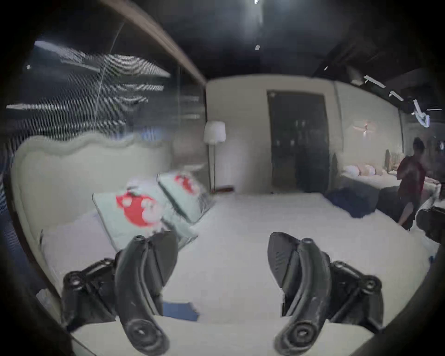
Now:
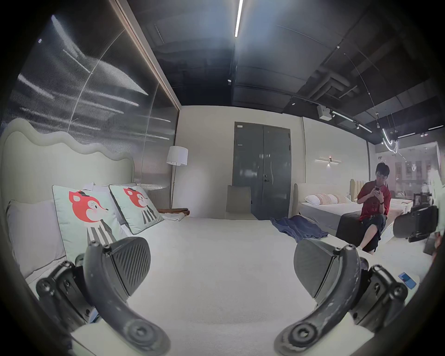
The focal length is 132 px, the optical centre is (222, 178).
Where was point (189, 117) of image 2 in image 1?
[217, 90]
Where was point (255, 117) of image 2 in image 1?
[286, 84]
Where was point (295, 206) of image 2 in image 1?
[334, 177]
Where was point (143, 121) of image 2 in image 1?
[171, 103]
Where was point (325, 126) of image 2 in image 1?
[358, 91]
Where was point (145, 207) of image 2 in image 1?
[198, 193]
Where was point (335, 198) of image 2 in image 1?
[373, 168]
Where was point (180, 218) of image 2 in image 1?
[232, 199]
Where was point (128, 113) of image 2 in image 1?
[154, 99]
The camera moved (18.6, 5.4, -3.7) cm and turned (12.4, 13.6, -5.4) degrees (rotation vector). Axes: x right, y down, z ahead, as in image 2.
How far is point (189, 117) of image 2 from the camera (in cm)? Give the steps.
Same point in image 1: (217, 90)
Lens distortion: too large to triangulate
Estimated depth ≈ 292.5 cm
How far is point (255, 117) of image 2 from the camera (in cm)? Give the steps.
Same point in image 1: (286, 84)
Lens distortion: too large to triangulate
Estimated depth ≈ 295.6 cm
